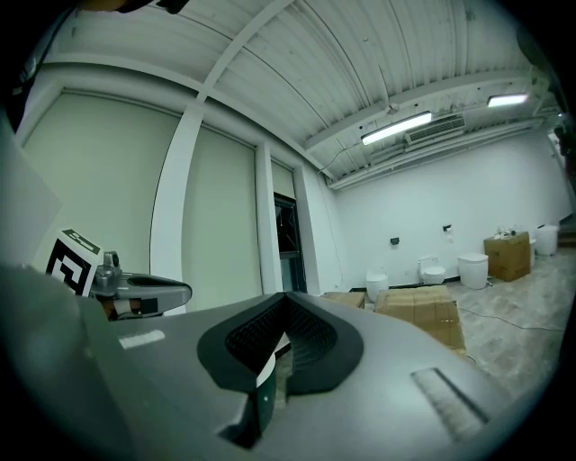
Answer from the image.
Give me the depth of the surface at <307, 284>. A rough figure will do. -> 192cm, roughly.
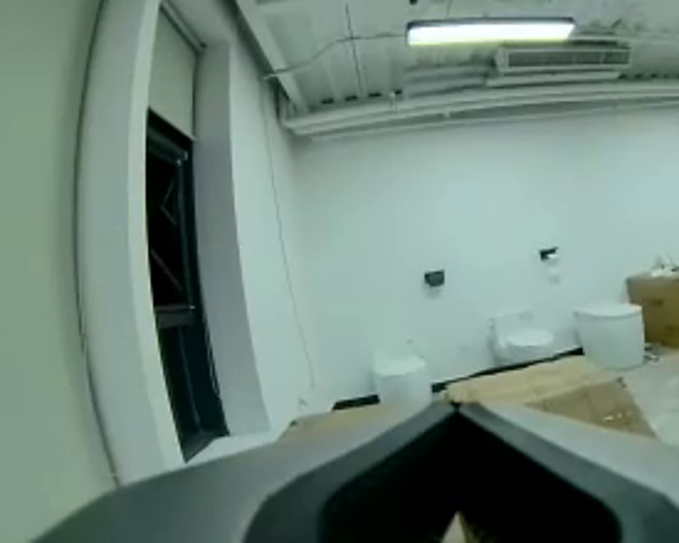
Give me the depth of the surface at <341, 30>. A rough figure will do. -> 229cm, roughly.
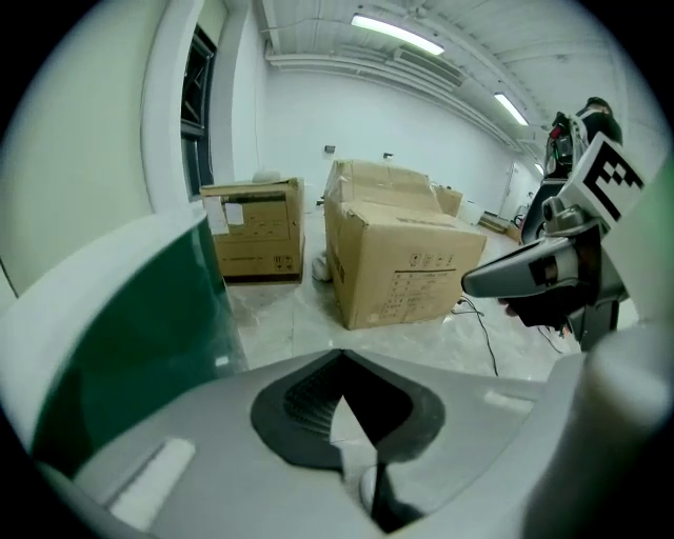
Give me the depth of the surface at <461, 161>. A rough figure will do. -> 256cm, roughly.
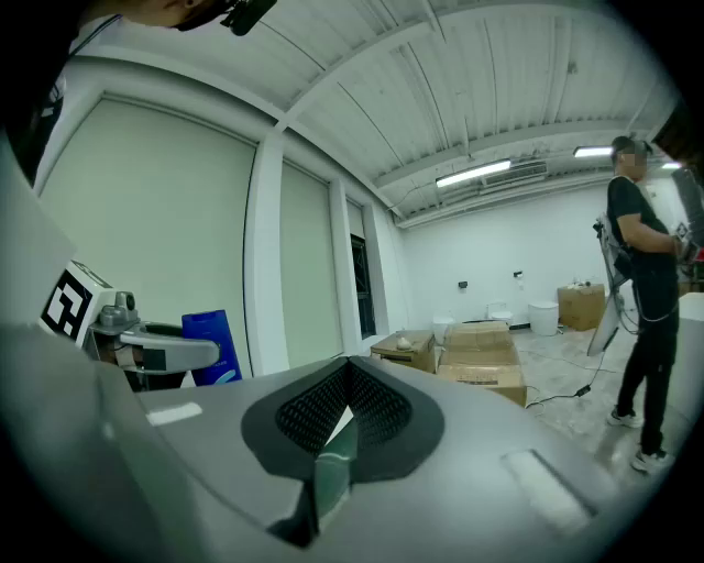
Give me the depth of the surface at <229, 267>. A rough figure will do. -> 101cm, roughly.
